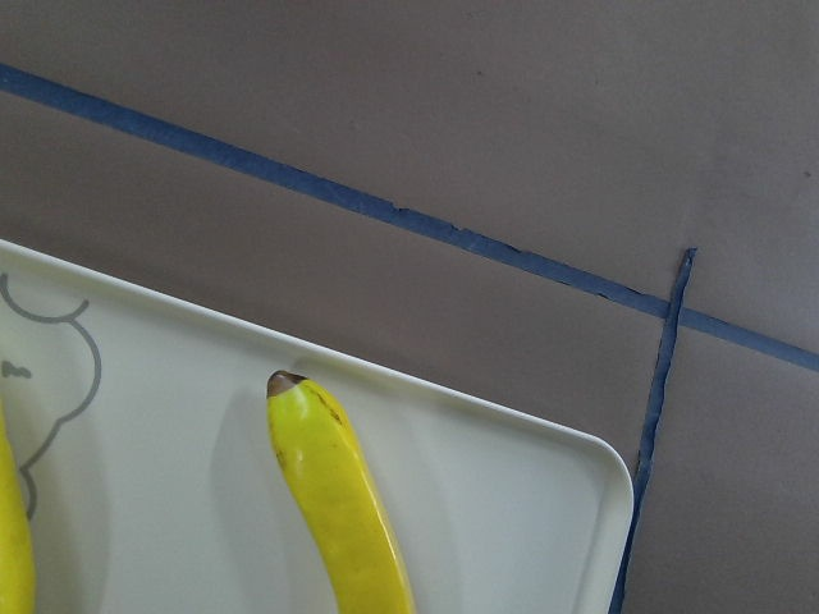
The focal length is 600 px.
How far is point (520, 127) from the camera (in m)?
0.299
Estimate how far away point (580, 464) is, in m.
0.298
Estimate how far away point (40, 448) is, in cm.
22.5
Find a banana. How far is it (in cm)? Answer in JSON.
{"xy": [314, 440], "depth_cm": 22.8}
